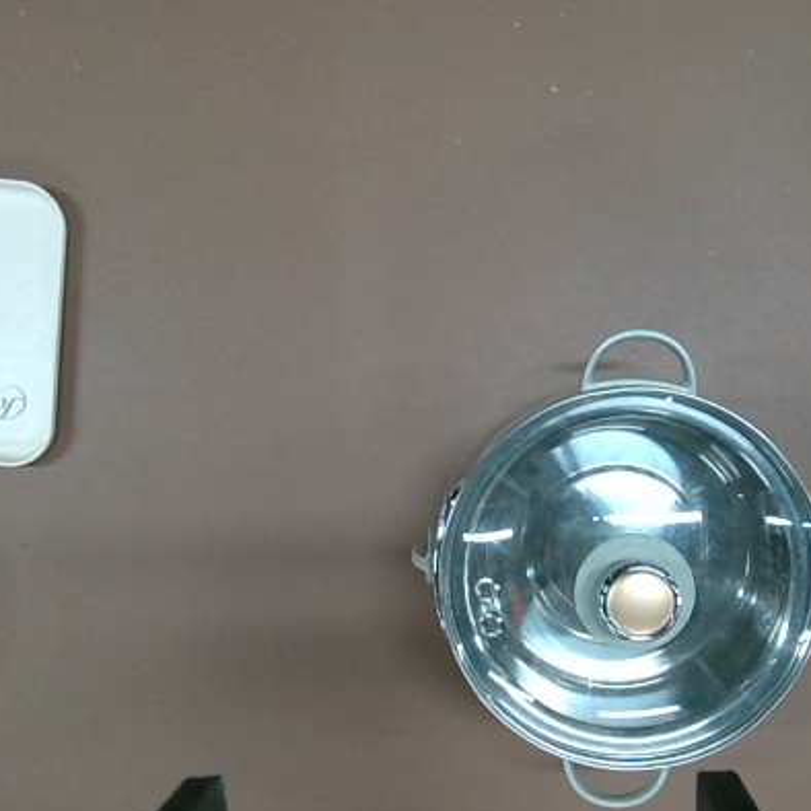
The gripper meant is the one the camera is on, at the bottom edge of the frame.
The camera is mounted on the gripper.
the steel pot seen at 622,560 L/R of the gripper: right
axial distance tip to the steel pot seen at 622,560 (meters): 0.31
